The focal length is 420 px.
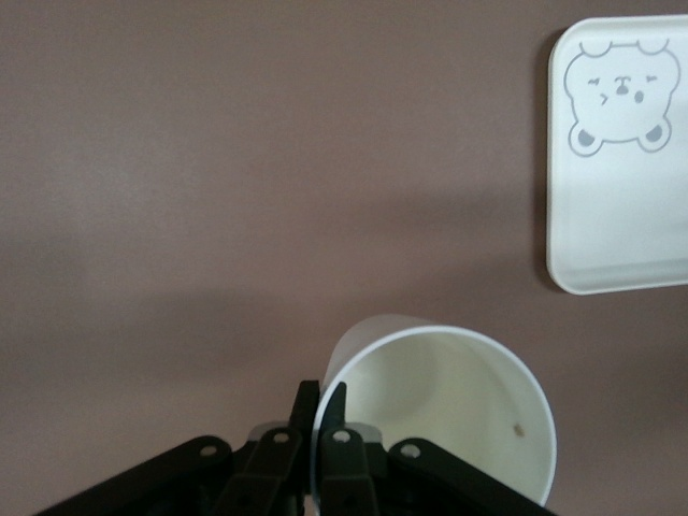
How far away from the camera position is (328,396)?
135 mm

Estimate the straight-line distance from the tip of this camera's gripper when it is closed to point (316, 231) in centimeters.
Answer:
19.4

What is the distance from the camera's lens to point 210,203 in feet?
1.065

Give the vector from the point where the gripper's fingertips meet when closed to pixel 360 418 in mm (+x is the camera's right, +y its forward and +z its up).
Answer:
(17, 46, -17)

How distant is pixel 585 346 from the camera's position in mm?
380

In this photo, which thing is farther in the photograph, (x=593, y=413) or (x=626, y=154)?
(x=593, y=413)

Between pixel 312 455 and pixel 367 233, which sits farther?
pixel 367 233

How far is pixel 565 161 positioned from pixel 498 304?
133mm

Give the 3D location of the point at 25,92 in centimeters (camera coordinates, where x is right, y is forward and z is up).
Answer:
(-23.3, 29.9, 12.3)

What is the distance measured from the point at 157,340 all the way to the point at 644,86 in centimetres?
45.4

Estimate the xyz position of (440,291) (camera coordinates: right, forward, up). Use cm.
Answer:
(7.9, 35.7, -2.5)

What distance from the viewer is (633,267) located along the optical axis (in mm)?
370

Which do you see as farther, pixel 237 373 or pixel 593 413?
pixel 593 413

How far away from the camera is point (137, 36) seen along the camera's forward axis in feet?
0.986

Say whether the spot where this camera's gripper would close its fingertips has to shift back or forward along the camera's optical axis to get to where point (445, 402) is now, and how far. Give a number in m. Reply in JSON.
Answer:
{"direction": "forward", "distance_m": 0.032}

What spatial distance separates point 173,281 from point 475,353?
249mm

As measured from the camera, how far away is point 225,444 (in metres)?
0.117

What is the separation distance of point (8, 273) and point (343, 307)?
261mm

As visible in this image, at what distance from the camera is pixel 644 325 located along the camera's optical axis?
38.3 centimetres

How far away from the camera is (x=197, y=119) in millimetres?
314

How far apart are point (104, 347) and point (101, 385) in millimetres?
33

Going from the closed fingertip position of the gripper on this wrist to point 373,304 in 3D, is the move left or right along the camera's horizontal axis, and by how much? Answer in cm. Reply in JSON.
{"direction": "right", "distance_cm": 3.2}

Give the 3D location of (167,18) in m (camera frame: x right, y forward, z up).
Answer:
(-0.131, 0.301, 0.178)

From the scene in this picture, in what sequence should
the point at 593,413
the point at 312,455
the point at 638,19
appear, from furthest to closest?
the point at 593,413, the point at 638,19, the point at 312,455

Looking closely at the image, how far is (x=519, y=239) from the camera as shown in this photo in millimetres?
357

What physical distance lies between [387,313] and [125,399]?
229mm

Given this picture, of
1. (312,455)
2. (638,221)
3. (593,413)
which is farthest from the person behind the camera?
(593,413)
